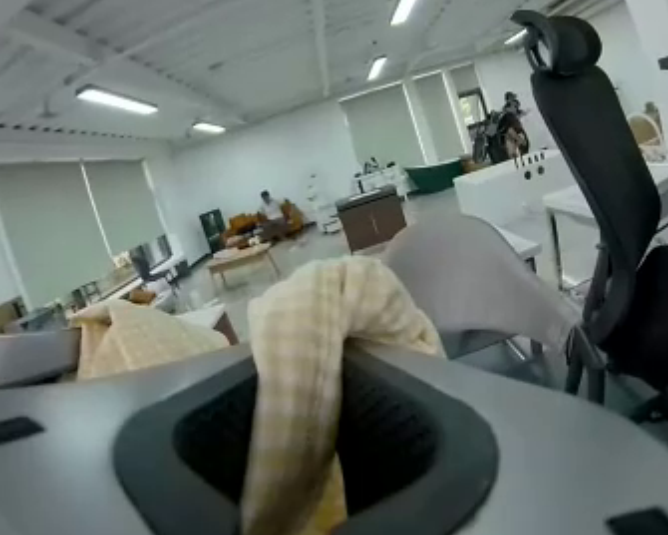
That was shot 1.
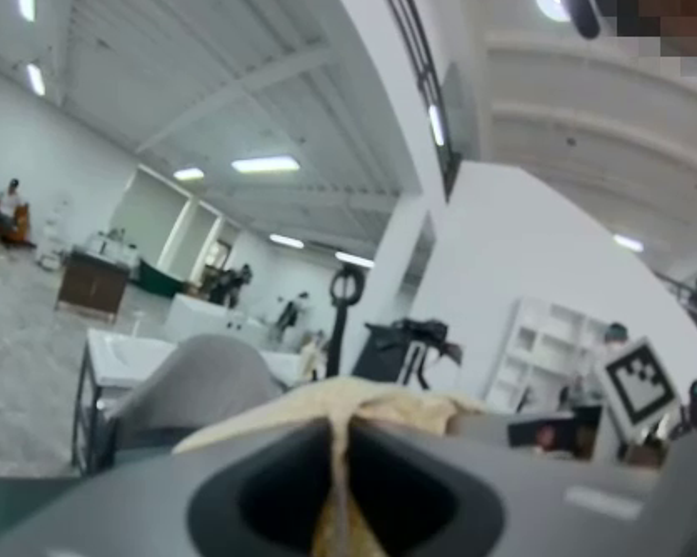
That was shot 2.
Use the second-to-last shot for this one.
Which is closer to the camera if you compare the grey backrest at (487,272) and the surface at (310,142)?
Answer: grey backrest at (487,272)
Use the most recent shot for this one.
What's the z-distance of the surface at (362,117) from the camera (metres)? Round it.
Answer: 2.0
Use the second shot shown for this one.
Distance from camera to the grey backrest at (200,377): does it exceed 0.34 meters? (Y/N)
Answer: Y
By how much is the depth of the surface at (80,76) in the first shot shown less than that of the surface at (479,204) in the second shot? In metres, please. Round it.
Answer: 1.4
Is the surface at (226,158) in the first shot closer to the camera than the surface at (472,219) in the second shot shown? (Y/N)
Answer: N
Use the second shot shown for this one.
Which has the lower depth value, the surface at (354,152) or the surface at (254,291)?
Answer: surface at (354,152)
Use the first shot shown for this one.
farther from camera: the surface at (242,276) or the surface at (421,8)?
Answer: surface at (242,276)
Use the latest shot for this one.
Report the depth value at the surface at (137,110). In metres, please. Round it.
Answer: 2.7
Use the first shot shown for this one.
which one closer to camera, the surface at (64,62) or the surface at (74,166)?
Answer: surface at (64,62)
